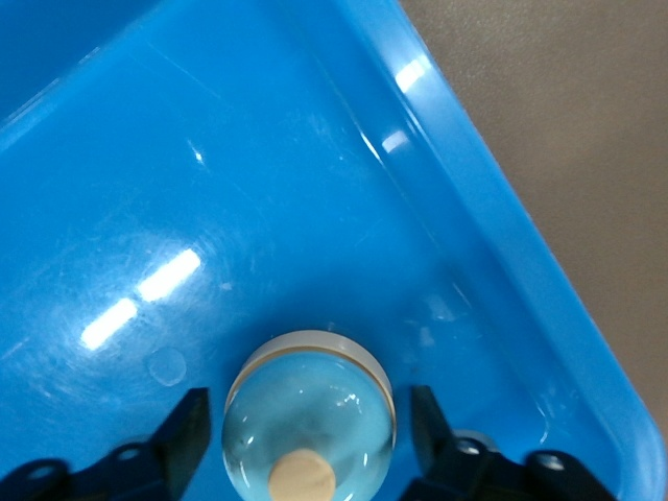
1. distance camera the blue bell at (x=310, y=413)
Measure in cm.
12.6
2. What's the 3D distance the spot at (x=491, y=78) to the spot at (x=145, y=451)? Measure in cm.
16.1
3. Please report the distance between the lens and the spot at (x=572, y=115). Measure in cm.
14.3
4. What's the distance from my viewpoint to the spot at (x=145, y=451)? Measure in cm.
10.9
5. What's the as-the-crow-flies distance from the spot at (x=572, y=115) to the blue bell at (x=310, y=413)? Measure in cm.
13.7
6. The spot at (x=575, y=470) or the spot at (x=491, y=78), farther from camera?
spot at (x=491, y=78)
7. From this vantage point, how far off is the spot at (x=383, y=308)? Measure in cm.
15.2
